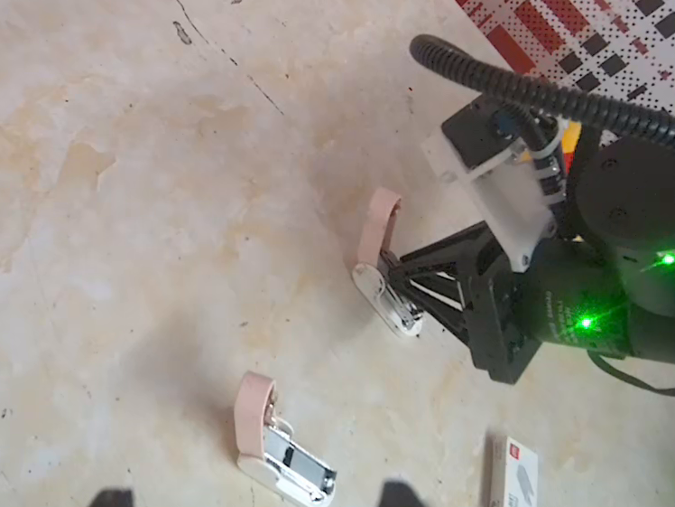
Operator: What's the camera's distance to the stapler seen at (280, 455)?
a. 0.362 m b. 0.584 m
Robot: a.
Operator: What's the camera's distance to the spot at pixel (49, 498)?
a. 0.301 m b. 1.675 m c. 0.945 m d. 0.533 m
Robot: a.
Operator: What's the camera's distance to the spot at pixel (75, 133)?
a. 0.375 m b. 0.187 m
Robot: a.
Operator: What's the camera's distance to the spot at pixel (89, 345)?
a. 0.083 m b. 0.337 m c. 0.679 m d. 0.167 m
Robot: b.
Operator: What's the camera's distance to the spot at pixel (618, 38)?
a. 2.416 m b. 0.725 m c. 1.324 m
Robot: b.
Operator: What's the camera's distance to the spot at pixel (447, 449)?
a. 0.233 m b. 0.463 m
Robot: b.
